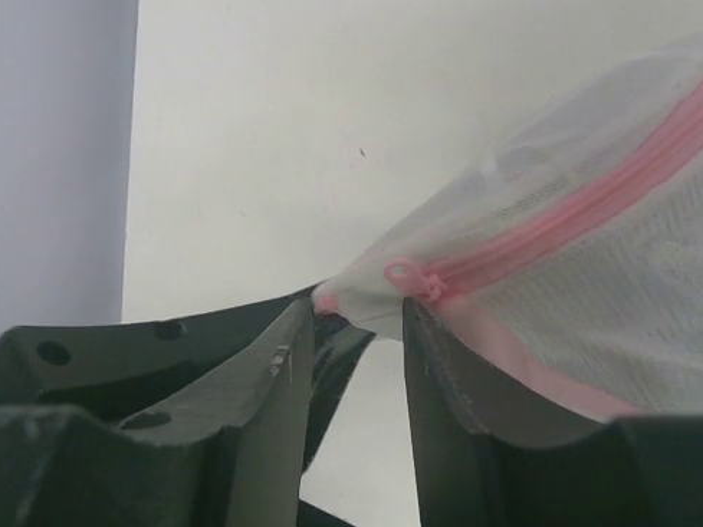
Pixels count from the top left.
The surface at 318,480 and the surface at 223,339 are 30.1 centimeters apart.
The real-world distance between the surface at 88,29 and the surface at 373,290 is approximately 58.3 centimeters.
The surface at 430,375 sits 9.6 centimeters from the camera.
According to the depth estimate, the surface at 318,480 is 43.1 centimeters from the camera.
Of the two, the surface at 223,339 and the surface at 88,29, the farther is the surface at 88,29.
